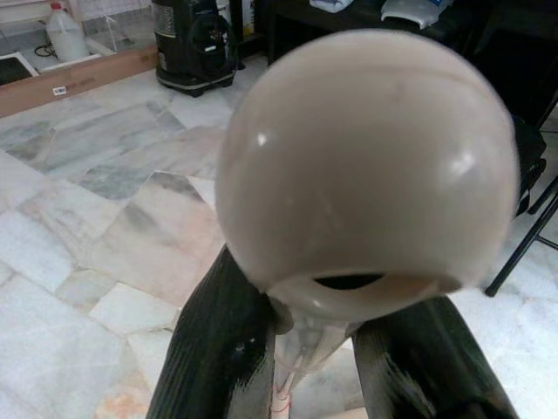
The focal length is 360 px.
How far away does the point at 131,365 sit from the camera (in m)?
0.744

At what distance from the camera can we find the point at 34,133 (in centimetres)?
127.7

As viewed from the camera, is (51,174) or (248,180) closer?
(248,180)

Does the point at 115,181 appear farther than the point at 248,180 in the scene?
Yes

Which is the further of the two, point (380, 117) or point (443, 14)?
point (443, 14)

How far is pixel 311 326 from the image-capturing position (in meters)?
0.073

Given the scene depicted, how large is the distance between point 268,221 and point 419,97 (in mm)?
32

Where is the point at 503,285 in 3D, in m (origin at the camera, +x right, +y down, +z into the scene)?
(0.575, 0.200, 0.921)

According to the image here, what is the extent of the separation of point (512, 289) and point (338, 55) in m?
1.059

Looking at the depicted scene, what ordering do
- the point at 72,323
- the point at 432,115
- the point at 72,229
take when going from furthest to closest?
the point at 72,229 → the point at 72,323 → the point at 432,115

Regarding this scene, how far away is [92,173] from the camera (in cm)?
114.6

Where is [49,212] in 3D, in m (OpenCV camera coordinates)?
(-0.669, 0.011, 1.017)

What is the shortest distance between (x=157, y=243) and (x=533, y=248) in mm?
1061

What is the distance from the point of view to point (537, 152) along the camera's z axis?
3.175 feet

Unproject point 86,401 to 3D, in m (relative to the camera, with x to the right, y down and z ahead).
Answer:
(-0.383, 0.378, 0.694)

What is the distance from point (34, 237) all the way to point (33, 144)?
1.499 ft

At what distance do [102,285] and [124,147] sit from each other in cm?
56.6

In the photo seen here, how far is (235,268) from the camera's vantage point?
0.069 metres

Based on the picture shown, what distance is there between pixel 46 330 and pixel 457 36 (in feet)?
4.327

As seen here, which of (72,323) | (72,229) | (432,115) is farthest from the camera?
(72,229)

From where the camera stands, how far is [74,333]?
2.571 ft

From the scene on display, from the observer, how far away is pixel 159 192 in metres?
1.098

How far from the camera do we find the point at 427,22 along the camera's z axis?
979mm
